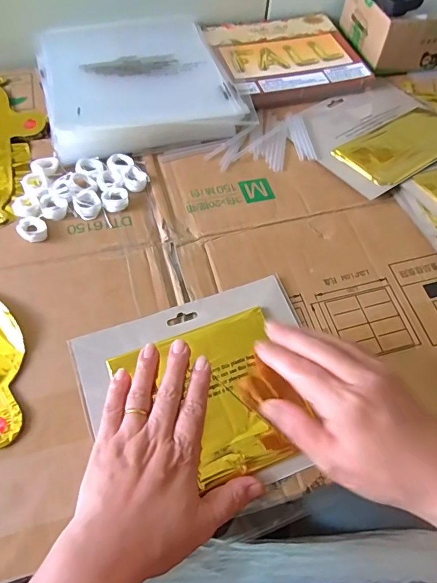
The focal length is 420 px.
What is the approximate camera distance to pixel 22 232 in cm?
40.9

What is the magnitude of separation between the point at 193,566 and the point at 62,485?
0.663ft

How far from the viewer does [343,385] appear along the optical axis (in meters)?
0.265

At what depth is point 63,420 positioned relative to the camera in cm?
33.6

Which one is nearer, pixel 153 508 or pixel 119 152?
pixel 153 508

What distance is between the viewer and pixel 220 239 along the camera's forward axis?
0.430 m

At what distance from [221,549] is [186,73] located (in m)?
0.552

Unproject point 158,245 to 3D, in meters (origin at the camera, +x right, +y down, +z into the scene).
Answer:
(-0.060, -0.046, 0.424)

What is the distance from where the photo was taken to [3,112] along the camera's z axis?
512mm

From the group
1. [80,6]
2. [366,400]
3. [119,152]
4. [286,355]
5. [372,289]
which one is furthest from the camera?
[80,6]

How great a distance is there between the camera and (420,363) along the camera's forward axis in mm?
380

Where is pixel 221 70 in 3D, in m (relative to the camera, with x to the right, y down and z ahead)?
(0.004, -0.280, 0.538)

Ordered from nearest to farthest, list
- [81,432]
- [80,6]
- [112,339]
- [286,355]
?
[286,355]
[81,432]
[112,339]
[80,6]

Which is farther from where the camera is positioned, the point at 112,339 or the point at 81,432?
the point at 112,339

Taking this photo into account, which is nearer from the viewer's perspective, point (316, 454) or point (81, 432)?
point (316, 454)

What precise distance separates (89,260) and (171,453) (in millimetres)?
202

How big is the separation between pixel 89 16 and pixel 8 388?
0.600 meters

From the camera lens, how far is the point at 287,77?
0.553 m

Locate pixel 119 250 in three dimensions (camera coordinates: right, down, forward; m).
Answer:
(-0.098, -0.040, 0.418)

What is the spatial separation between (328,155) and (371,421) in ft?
1.114

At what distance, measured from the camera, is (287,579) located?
17.42 inches

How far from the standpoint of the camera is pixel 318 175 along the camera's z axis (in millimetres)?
480

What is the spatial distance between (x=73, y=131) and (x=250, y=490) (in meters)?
0.390
